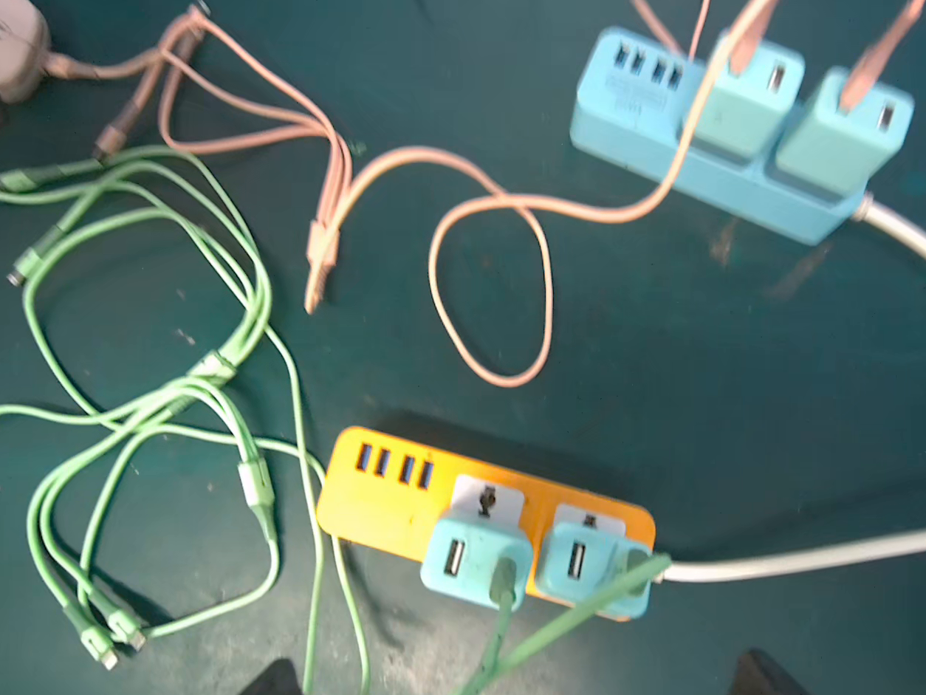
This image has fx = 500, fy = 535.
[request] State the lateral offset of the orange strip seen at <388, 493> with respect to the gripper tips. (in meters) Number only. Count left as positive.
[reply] 0.058
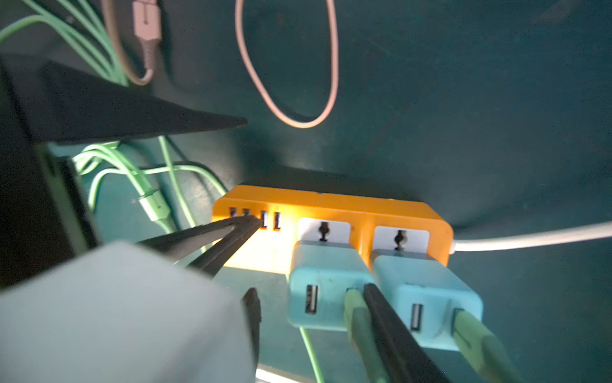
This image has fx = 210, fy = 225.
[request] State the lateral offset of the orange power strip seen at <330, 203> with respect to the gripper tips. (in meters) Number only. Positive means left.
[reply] -0.015
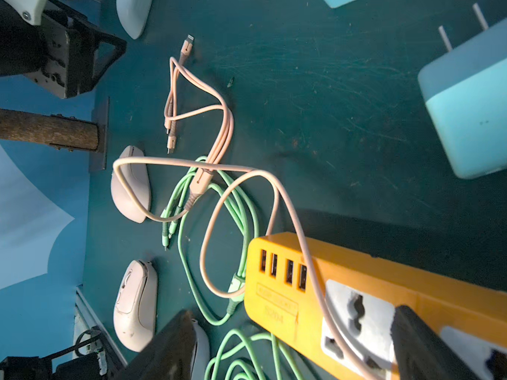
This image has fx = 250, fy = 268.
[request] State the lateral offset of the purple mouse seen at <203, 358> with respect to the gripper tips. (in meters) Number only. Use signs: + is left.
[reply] 0.080
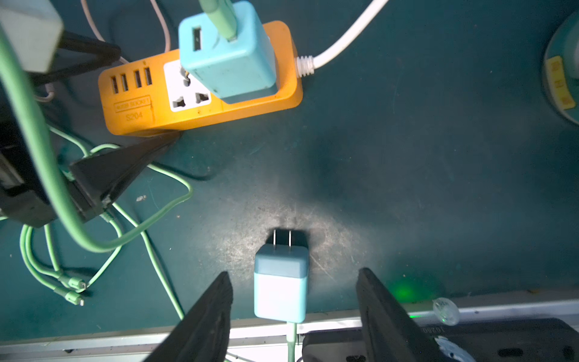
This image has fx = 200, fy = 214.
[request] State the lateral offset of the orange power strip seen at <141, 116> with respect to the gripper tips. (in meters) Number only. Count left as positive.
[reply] 0.117
